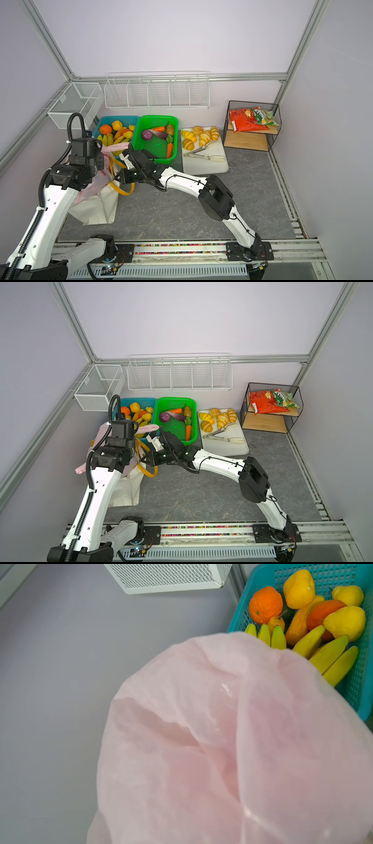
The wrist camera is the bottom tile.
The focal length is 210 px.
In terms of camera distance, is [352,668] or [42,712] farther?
[352,668]

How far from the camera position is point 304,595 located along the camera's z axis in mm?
399

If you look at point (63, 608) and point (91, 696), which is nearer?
point (63, 608)

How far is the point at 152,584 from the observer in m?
0.259

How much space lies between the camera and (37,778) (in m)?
0.270

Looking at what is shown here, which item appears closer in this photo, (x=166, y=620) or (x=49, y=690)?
(x=49, y=690)

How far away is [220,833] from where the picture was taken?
65mm

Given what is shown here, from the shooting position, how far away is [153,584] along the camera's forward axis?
259 mm

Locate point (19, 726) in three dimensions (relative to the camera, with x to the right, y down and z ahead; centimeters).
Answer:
(-16.9, 2.3, 25.3)

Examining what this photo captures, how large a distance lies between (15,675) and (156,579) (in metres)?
0.170

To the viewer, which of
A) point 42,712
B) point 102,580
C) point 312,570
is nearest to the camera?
point 42,712

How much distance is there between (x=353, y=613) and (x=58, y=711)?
1.455 ft

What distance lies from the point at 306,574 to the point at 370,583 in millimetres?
117

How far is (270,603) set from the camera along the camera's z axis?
414 mm

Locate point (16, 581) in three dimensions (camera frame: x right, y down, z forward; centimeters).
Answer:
(-14.6, -10.0, 22.2)

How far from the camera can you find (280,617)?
0.408 metres

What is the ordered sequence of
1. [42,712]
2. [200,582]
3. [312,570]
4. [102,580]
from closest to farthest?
[200,582]
[42,712]
[102,580]
[312,570]

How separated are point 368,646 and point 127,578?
33.6 centimetres

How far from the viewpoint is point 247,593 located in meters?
0.455

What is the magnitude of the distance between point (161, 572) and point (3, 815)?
0.289 m

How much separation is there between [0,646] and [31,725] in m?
0.076

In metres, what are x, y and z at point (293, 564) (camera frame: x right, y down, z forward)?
(0.232, -0.279, 0.432)

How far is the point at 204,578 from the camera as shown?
0.219 meters
